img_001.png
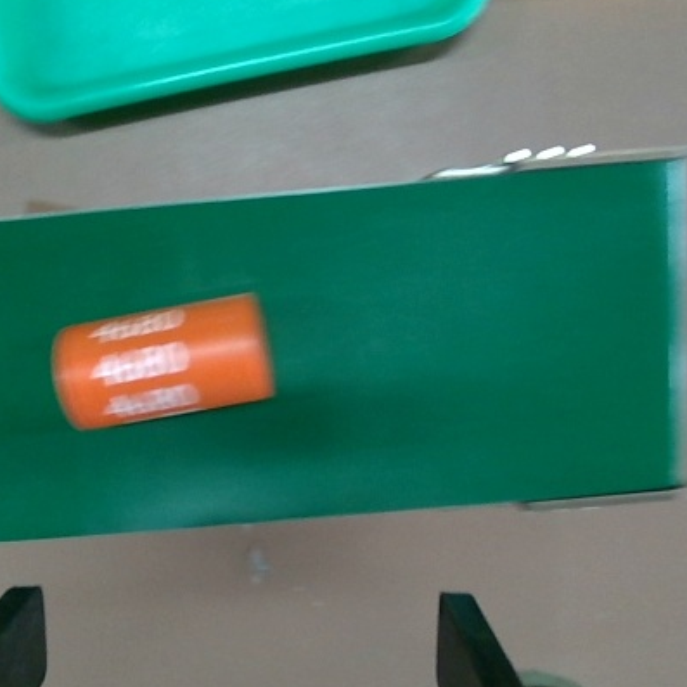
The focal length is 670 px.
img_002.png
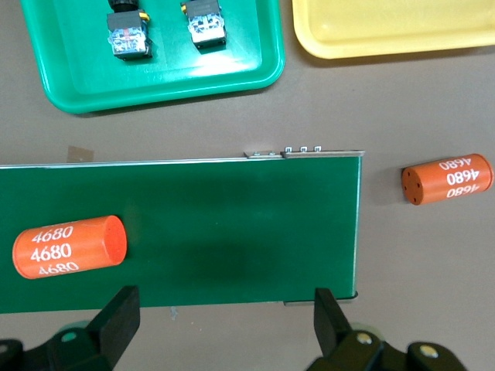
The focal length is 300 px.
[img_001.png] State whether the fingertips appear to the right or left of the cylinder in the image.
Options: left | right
right
